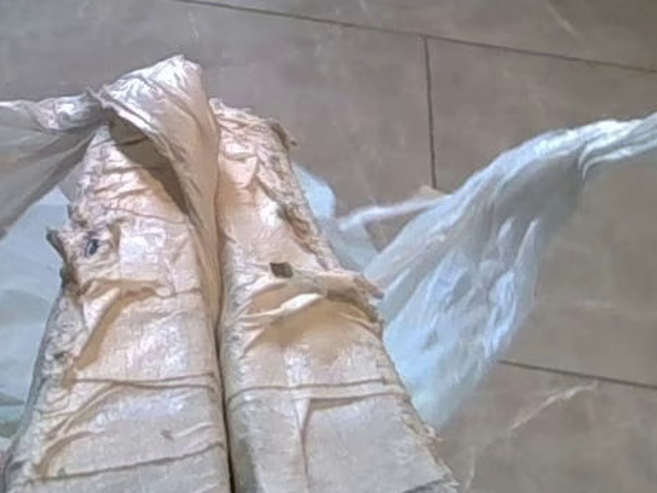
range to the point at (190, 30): 40.6 in
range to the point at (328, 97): 40.2 in
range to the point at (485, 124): 41.3 in
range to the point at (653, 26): 47.5 in
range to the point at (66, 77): 37.8 in
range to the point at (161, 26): 40.4 in
